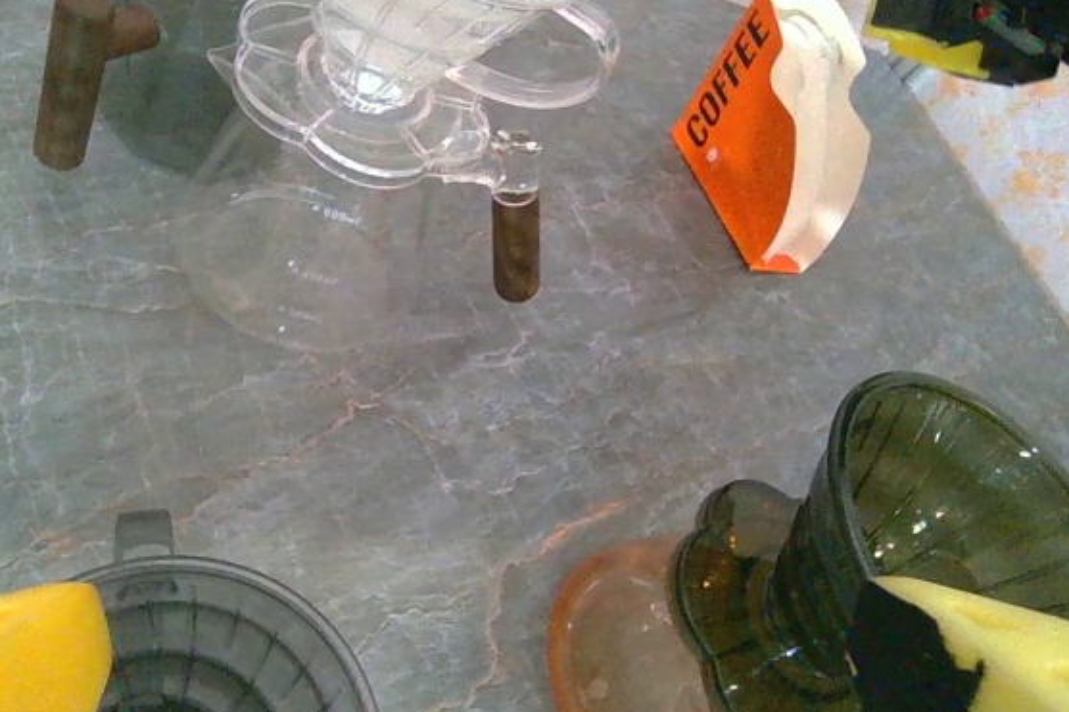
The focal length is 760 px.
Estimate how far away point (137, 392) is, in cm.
29.5
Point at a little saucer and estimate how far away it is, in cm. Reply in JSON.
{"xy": [620, 657], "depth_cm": 31.4}
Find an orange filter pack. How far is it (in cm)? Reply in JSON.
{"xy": [724, 114], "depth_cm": 50.4}
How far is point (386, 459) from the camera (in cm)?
32.3
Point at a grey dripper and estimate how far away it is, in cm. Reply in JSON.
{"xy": [229, 707], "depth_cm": 21.0}
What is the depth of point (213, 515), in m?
0.282
